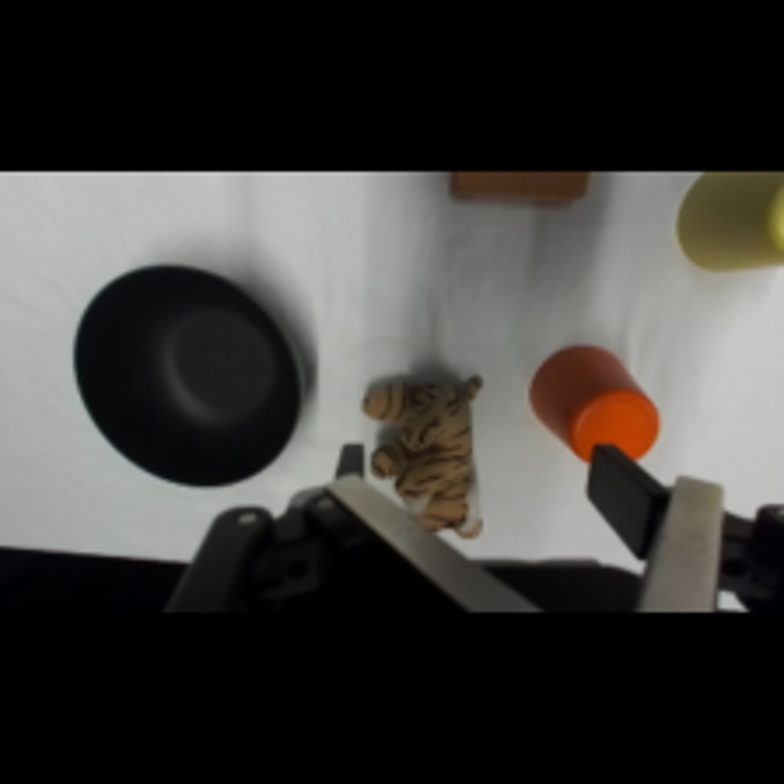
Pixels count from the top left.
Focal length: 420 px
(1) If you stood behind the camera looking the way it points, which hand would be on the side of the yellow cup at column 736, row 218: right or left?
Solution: Right
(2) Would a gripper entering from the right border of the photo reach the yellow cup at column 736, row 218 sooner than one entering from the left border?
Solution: Yes
